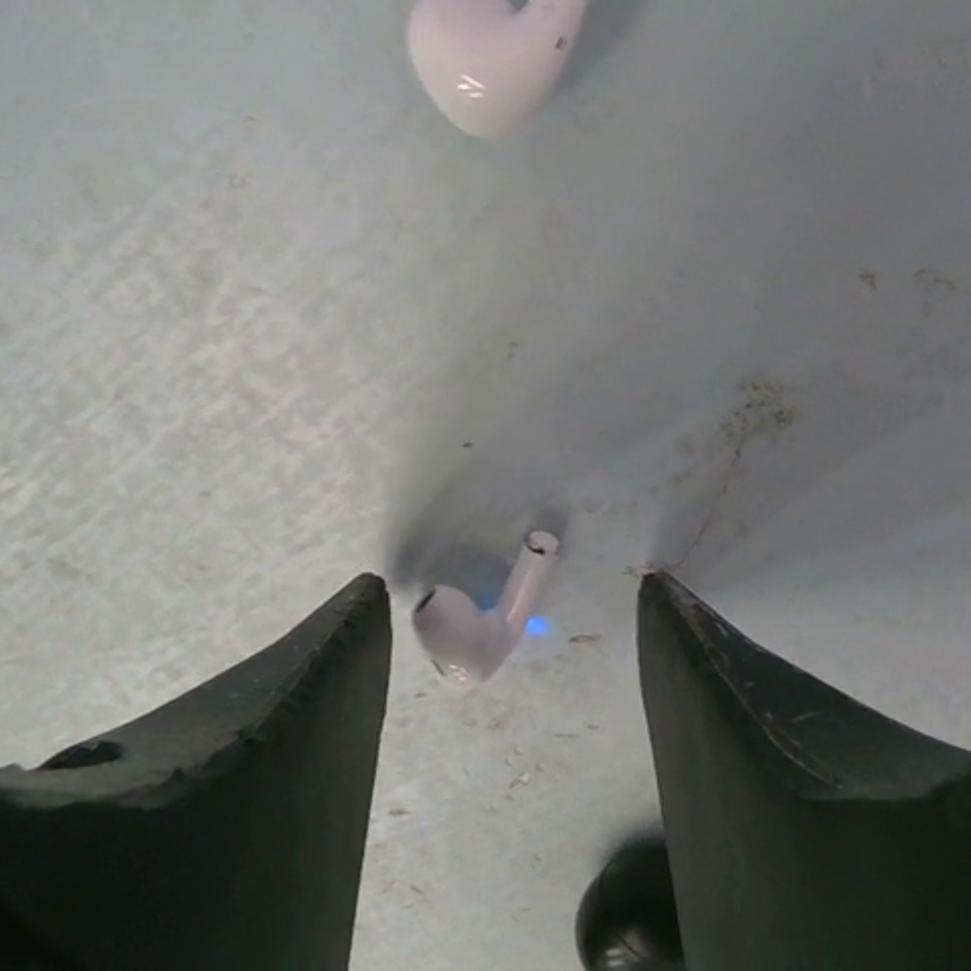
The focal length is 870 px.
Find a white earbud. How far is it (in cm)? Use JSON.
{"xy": [486, 49], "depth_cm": 10.1}
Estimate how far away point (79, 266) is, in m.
0.131
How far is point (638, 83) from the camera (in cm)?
11.2
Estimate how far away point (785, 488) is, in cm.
13.8
